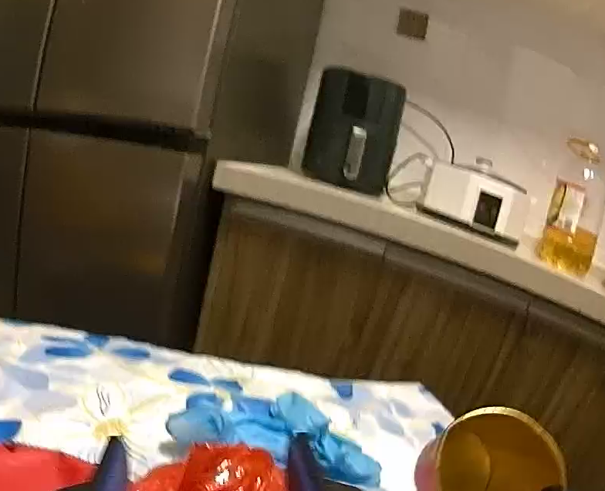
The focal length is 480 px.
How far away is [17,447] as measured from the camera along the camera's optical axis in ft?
0.48

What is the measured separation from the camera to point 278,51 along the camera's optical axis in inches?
41.38

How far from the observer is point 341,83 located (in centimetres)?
113.2

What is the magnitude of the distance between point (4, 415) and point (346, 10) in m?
1.42

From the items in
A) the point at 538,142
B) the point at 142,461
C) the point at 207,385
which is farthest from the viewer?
the point at 538,142

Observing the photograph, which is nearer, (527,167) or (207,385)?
(207,385)

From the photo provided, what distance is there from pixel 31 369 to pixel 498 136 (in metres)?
1.34

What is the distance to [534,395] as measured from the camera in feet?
2.68

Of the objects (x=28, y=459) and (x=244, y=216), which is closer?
(x=28, y=459)

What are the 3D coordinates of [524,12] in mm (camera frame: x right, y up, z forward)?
(716, 745, 1222)

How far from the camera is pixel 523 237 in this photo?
127.7 cm

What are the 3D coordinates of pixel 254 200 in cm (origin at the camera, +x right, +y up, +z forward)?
(-8.9, 8.5, 88.7)

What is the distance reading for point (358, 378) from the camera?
0.89 meters

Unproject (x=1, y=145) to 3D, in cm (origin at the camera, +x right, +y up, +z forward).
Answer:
(-61.5, 24.2, 83.7)

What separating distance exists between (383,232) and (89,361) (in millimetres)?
593

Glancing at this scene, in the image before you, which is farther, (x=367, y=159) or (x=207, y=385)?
(x=367, y=159)

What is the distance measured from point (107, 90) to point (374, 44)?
0.86 m

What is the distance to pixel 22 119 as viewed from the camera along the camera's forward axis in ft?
2.70

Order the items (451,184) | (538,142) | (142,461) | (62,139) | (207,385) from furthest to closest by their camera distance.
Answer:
(538,142), (451,184), (62,139), (207,385), (142,461)

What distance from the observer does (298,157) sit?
4.646 feet

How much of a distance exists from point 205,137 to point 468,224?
1.993ft

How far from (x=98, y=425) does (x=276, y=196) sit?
0.64 m

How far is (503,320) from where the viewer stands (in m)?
0.82
